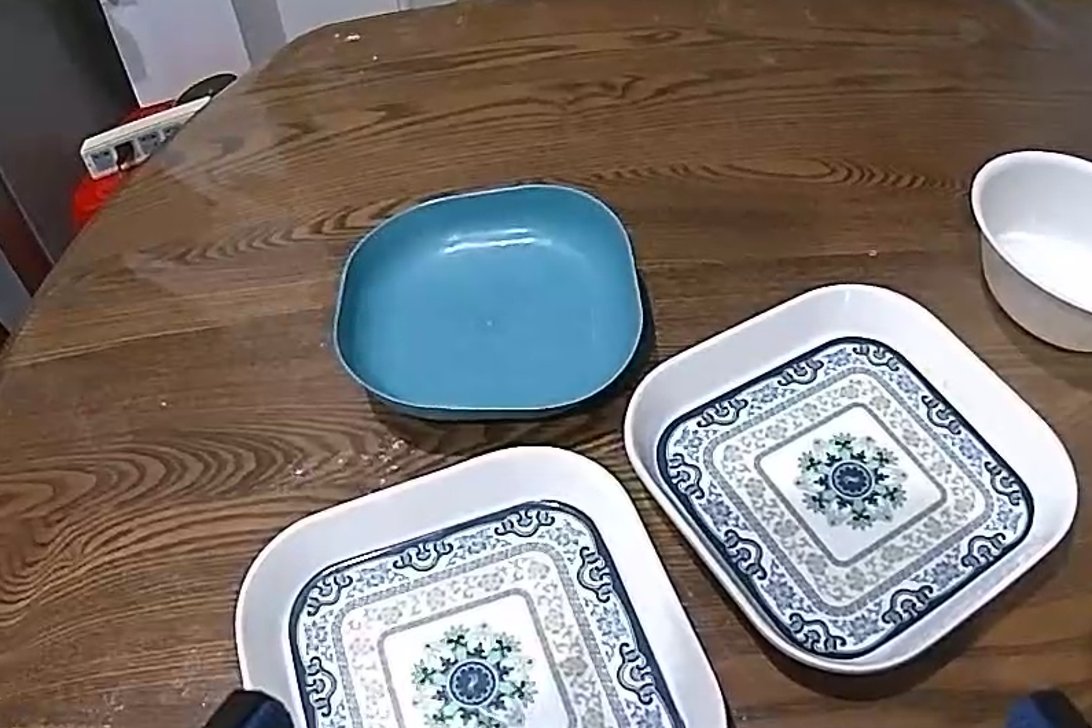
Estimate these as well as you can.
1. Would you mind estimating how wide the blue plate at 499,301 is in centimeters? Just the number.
12.8
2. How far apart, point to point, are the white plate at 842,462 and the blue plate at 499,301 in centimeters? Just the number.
16.0
